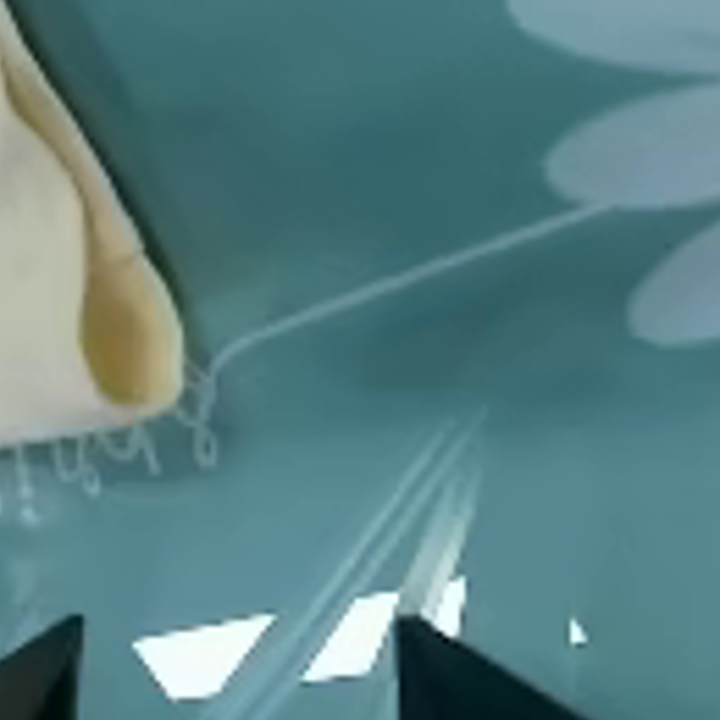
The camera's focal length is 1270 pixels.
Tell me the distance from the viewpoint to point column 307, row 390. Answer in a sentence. In this image, the depth of point column 307, row 390 is roughly 20.9 cm.
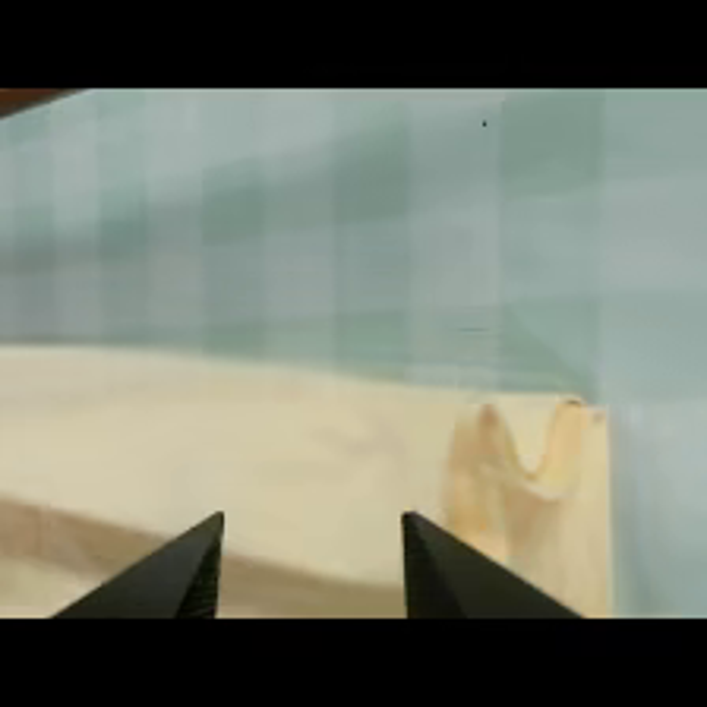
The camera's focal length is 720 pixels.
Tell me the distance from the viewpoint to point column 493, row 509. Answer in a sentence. In this image, the depth of point column 493, row 509 is roughly 29.7 cm.
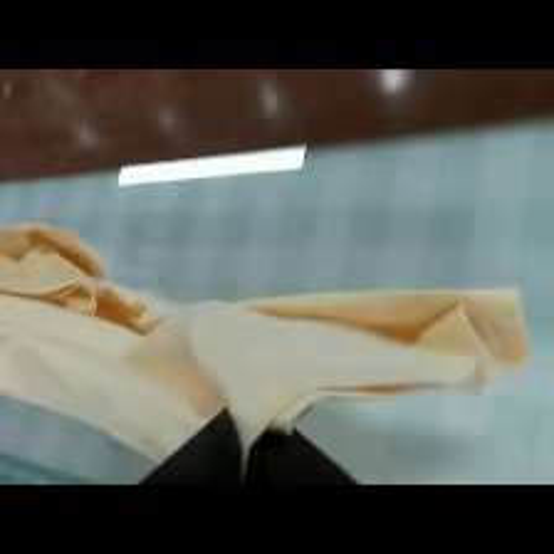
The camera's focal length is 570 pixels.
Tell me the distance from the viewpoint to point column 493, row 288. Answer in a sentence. In this image, the depth of point column 493, row 288 is roughly 48.5 cm.
